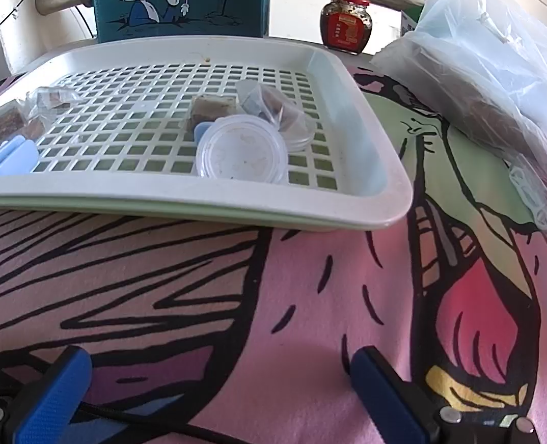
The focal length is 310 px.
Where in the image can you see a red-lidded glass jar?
(345, 24)

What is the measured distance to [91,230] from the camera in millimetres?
141

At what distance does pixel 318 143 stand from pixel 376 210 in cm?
8.8

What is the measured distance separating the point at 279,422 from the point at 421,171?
194mm

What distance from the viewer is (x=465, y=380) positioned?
0.360 ft

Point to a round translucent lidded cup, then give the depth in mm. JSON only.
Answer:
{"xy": [243, 156], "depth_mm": 142}

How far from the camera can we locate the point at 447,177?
0.704 feet

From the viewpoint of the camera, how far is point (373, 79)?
338mm

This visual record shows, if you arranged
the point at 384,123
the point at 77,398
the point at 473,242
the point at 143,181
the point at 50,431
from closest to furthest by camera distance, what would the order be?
1. the point at 50,431
2. the point at 77,398
3. the point at 143,181
4. the point at 473,242
5. the point at 384,123

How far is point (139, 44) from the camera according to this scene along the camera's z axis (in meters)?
0.275

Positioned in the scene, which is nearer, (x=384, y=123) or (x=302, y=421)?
(x=302, y=421)

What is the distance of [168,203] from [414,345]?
11.8 cm

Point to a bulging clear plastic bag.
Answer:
(495,62)

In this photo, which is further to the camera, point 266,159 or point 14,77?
point 14,77

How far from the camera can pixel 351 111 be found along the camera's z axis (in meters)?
0.195

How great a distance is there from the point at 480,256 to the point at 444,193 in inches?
2.14

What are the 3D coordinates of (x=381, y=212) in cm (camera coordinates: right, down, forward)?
(4.4, -0.5, 12.3)

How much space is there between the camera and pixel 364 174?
161 millimetres

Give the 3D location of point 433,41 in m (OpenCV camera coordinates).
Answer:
(0.206, -0.226, 0.304)

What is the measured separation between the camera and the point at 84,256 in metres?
0.130
